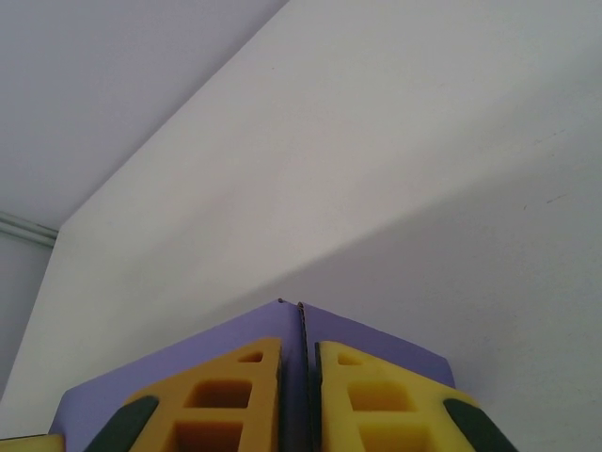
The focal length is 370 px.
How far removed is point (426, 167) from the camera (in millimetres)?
208

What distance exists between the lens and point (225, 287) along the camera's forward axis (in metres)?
0.285

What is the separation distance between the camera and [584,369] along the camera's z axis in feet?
0.429

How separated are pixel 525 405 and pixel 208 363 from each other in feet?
0.415

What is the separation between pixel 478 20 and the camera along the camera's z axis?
224mm

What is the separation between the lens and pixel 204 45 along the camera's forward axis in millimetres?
486

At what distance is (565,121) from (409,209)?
0.268 feet

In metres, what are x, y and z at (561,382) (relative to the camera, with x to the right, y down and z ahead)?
(0.095, 0.058, 0.133)

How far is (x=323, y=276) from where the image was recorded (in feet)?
0.741

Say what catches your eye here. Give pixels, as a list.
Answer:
- box [189,361]

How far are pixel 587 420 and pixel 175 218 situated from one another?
13.99 inches

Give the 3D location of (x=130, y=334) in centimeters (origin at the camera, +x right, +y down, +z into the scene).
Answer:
(-16.7, 10.6, 35.3)

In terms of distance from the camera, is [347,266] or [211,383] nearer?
[211,383]

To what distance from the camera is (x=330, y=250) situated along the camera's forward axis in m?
0.230

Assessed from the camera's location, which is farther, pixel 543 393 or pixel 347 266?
pixel 347 266

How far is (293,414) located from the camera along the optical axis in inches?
2.72

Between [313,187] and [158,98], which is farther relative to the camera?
[158,98]

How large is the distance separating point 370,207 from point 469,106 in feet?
0.259
